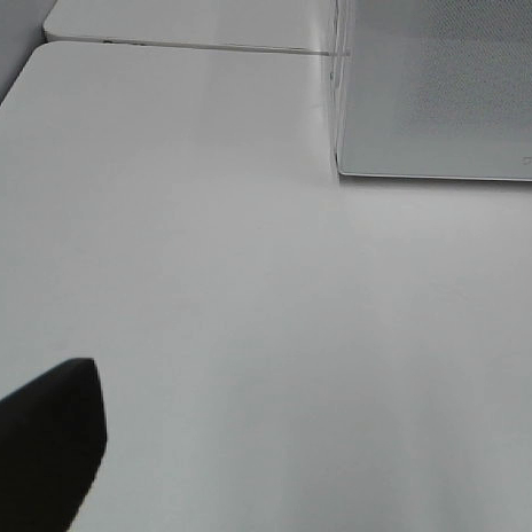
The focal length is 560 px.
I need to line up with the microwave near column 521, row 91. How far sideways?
Right: 14.9 centimeters

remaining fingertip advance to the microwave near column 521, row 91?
About 35.2 centimeters

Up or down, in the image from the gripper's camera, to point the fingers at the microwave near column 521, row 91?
Up

